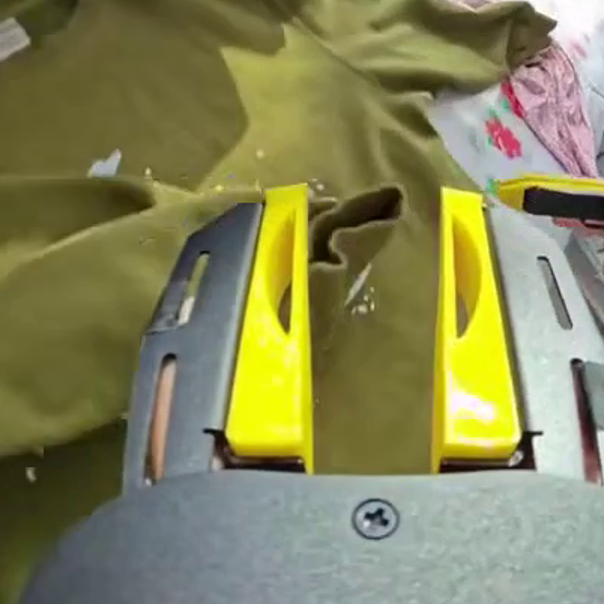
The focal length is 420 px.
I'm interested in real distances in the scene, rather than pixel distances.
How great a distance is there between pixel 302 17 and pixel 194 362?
41.2 centimetres

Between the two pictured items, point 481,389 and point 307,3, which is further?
point 307,3

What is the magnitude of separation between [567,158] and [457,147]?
0.275m

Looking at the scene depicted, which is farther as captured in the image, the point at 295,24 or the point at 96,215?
the point at 295,24

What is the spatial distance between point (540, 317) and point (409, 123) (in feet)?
1.156

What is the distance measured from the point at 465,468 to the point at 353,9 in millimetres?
508

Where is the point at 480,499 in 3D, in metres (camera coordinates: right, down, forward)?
(0.022, 0.028, 0.052)

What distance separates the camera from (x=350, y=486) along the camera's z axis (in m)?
0.057

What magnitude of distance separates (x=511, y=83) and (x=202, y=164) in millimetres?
554

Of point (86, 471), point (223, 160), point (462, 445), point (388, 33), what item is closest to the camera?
point (462, 445)

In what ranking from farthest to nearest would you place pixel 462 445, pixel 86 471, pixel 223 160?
pixel 223 160
pixel 86 471
pixel 462 445

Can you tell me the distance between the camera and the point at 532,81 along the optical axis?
540 millimetres

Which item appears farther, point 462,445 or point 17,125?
point 17,125

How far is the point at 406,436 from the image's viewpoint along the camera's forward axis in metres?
0.297

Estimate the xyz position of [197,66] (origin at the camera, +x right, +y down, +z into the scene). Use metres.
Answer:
(-0.092, -0.184, 0.305)

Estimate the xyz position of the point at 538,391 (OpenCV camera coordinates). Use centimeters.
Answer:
(4.1, 1.8, 6.8)

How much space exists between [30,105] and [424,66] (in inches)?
15.31

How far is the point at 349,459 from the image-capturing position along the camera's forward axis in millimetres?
278

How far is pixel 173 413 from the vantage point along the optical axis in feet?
0.245

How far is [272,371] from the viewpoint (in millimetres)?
78

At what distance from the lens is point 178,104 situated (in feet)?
0.949

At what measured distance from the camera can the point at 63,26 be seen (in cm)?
26.2

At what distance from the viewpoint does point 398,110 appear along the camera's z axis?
0.374 m
